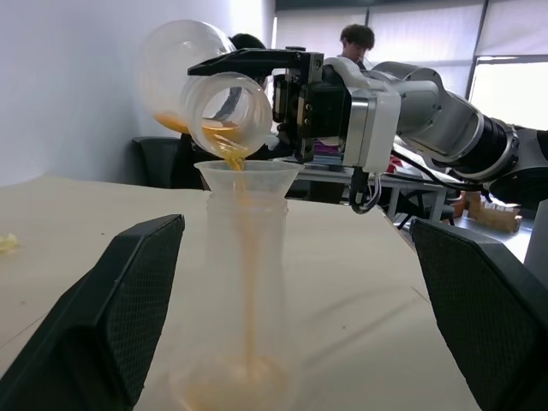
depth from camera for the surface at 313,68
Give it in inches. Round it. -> It's roughly 9 in from the lens.
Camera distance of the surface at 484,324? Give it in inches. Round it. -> That's 3 in.
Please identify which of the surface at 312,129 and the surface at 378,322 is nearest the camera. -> The surface at 312,129 is closer.
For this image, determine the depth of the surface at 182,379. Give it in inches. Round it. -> It's roughly 9 in from the lens.
